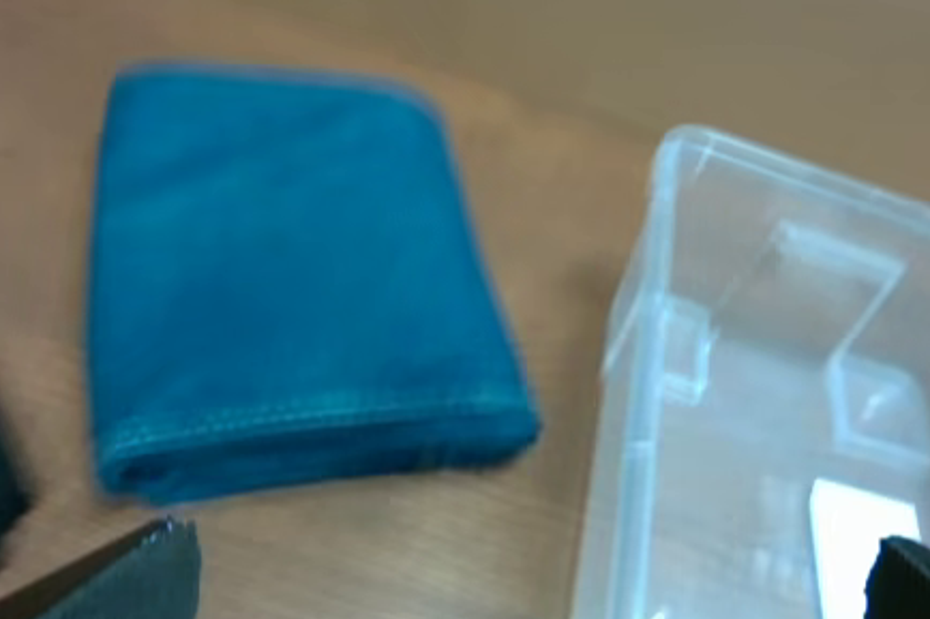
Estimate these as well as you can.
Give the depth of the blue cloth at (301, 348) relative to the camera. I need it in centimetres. roughly 34.7 cm
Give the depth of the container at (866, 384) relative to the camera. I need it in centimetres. roughly 51.2 cm
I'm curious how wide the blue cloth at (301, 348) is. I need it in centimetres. roughly 20.6 cm
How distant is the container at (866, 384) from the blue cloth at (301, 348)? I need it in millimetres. roughly 400 mm
